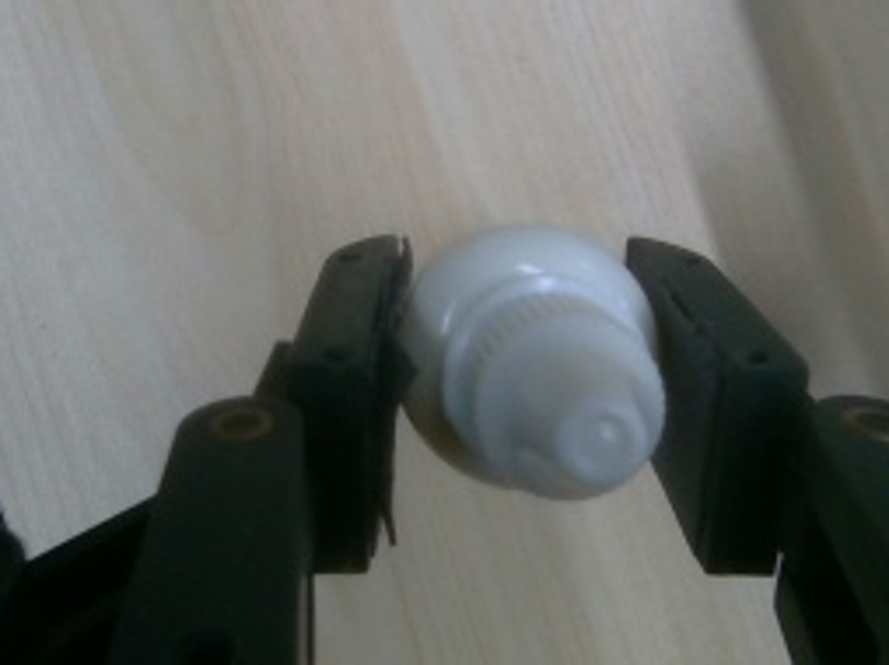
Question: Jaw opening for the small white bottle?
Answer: 2.6 centimeters

